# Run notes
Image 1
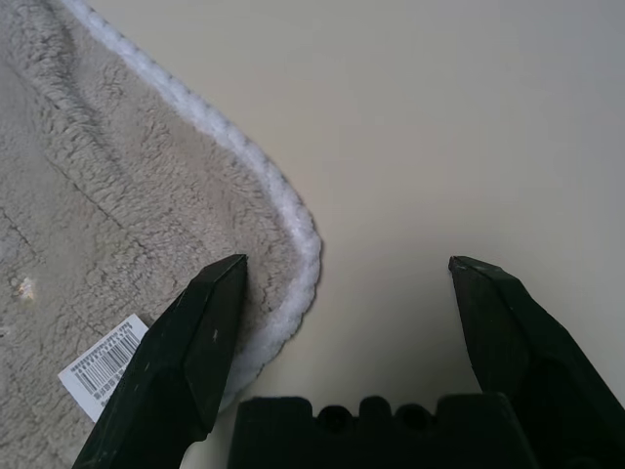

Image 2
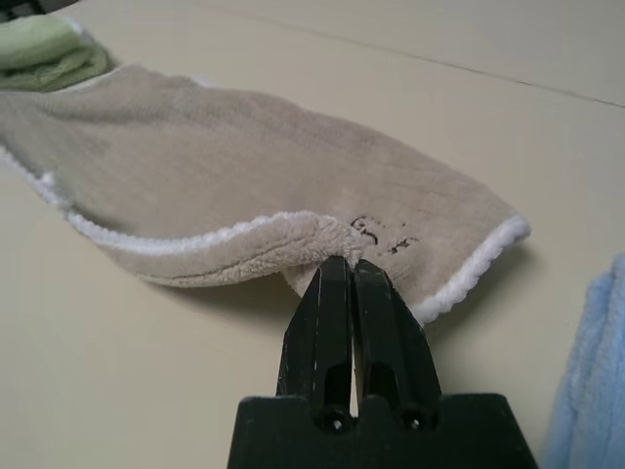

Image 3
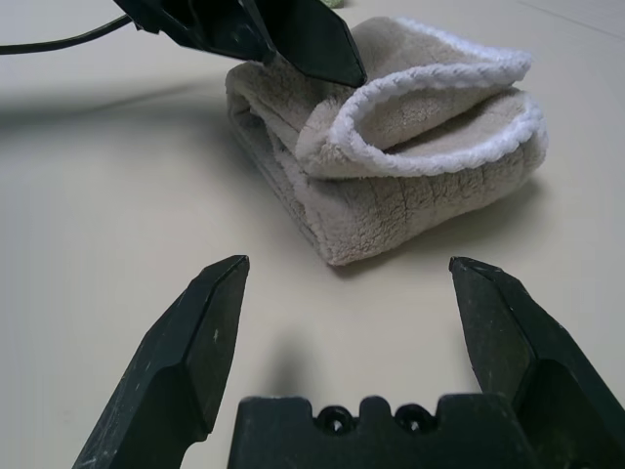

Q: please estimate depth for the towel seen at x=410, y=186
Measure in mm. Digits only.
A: 161
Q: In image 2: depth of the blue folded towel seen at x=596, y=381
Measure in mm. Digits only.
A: 150
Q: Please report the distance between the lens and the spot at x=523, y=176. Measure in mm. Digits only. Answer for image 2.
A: 263
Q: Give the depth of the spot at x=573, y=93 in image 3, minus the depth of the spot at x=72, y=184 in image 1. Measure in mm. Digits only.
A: 156
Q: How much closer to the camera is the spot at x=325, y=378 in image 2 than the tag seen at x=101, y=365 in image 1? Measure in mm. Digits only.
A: 32
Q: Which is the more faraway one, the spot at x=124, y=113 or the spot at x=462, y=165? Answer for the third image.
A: spot at x=124, y=113
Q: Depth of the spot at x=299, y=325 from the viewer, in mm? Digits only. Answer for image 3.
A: 146
